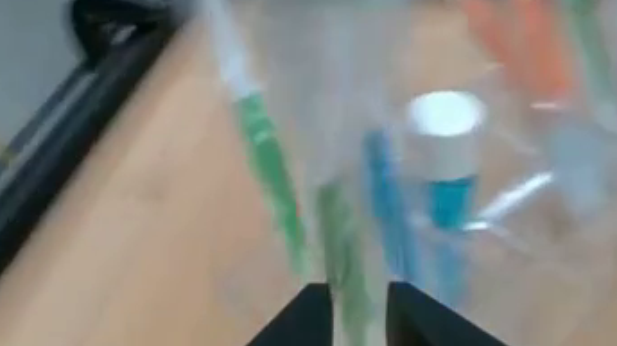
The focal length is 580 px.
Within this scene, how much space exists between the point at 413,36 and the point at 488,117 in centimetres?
9.2

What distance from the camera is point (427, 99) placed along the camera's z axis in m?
0.184

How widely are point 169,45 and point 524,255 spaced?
28.9cm

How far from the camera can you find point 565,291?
0.768 feet

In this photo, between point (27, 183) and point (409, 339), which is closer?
point (409, 339)

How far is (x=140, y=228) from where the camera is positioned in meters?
0.295

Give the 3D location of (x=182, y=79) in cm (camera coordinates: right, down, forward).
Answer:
(-8.4, -6.1, 38.7)

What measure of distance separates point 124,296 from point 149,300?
0.013 meters

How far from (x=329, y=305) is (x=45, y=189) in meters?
0.267

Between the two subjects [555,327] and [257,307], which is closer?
[555,327]

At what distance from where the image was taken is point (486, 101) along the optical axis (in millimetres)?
324

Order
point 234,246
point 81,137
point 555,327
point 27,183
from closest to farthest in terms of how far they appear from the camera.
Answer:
point 555,327 < point 234,246 < point 27,183 < point 81,137

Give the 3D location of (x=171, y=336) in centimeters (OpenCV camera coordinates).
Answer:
(-5.9, 7.1, 24.7)

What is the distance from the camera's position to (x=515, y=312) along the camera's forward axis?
22.7cm

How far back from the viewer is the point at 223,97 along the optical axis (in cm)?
36.5

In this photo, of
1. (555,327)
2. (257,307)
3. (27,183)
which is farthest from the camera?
(27,183)

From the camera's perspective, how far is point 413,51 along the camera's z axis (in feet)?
1.213

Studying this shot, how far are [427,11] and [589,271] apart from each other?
0.222 m

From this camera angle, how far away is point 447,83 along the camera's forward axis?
1.121 feet

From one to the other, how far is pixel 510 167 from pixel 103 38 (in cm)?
30.1

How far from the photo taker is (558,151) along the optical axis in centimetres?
21.8

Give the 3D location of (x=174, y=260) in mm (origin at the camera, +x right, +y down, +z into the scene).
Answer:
(-64, 42, 277)

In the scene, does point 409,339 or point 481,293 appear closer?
point 409,339
